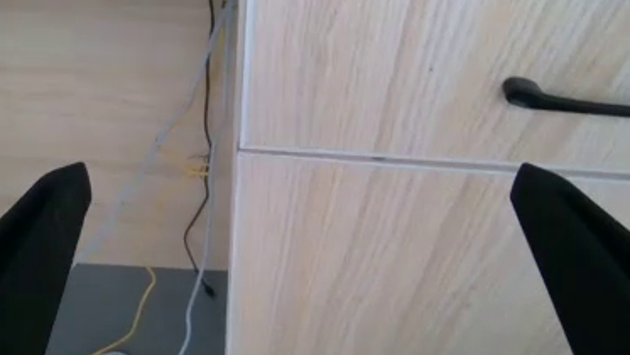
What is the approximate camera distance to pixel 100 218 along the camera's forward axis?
1137 millimetres

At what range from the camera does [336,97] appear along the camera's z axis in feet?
1.166

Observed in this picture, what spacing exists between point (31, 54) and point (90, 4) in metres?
0.143

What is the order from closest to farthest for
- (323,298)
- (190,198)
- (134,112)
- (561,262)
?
(561,262) < (323,298) < (134,112) < (190,198)

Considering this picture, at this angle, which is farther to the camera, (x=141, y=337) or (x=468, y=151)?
(x=141, y=337)

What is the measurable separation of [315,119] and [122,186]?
801mm

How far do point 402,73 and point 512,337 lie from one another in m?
0.336

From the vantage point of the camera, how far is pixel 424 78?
35.0 cm

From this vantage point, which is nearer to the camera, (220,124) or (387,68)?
(387,68)

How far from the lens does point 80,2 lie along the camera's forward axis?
0.819 meters

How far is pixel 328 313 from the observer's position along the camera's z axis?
1.723ft

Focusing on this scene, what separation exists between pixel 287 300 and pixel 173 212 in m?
0.670

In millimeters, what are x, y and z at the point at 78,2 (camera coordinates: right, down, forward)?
(-345, -254, 819)

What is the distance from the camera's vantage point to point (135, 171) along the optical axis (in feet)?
3.431

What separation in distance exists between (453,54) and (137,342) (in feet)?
3.199

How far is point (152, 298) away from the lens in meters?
1.180

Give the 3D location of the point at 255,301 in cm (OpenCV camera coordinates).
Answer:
(-5.4, 11.4, 51.0)

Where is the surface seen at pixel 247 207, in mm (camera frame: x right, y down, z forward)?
(-50, 24, 421)

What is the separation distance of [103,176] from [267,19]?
0.832 metres

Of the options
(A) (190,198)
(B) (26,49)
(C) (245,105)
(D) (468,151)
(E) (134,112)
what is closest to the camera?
(C) (245,105)

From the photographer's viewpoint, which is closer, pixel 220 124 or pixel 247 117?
pixel 247 117

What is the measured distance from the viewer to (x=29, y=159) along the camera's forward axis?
1021mm

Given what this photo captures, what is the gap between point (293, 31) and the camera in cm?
32.2
